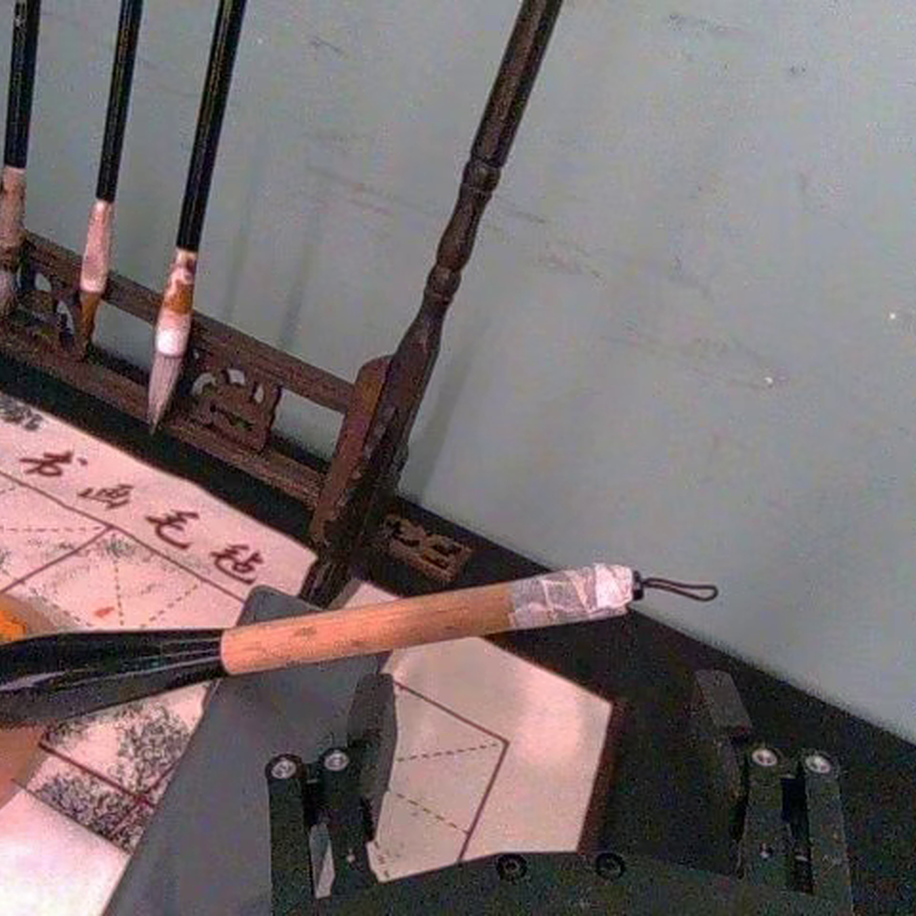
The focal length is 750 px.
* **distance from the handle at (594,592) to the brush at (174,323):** 0.210 m
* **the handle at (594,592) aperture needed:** 0.013 m
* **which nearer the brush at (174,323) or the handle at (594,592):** The handle
